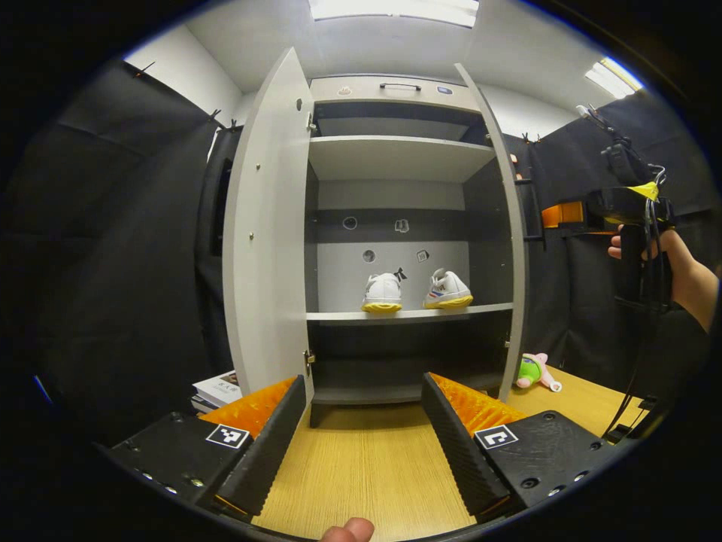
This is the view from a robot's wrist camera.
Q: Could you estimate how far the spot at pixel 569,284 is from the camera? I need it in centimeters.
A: Roughly 85.3 centimeters
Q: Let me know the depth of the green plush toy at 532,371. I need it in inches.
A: Roughly 19.4 inches
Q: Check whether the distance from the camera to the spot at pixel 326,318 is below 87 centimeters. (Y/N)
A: Y
